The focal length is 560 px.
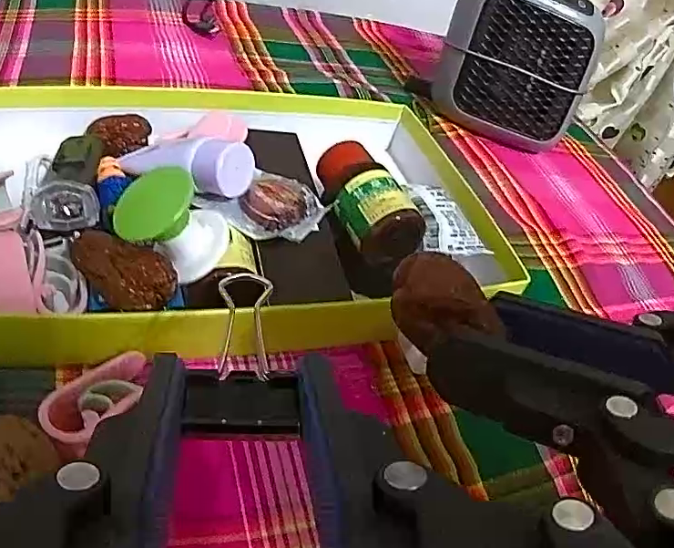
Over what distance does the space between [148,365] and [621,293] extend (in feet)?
0.97

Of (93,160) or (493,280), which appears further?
(493,280)

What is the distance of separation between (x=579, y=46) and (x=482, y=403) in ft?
1.14

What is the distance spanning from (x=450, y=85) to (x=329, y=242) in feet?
0.74

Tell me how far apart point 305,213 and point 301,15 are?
356mm

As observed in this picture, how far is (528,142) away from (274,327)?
11.93 inches

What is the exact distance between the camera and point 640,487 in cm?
8.2

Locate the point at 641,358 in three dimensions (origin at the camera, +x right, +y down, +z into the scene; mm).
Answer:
(78, 23, 126)

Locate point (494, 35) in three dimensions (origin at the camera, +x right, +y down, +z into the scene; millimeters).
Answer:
(121, -169, 372)

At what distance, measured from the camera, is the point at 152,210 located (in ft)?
0.61

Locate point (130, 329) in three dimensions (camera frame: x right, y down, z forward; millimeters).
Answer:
(-71, 20, 184)

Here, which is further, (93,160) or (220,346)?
(93,160)

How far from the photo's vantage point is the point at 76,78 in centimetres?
32.1

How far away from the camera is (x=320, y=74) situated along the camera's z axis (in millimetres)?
419

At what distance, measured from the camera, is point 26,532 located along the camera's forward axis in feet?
0.20

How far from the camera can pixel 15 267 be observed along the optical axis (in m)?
0.18

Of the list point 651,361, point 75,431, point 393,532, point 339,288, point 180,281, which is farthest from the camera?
point 339,288

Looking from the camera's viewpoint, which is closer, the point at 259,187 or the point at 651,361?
the point at 651,361

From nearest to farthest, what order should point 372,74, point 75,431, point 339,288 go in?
point 75,431, point 339,288, point 372,74

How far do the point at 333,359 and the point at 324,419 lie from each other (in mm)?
135

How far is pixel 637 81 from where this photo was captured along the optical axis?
807mm

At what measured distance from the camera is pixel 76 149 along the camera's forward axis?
232mm

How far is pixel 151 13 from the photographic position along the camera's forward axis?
16.82 inches
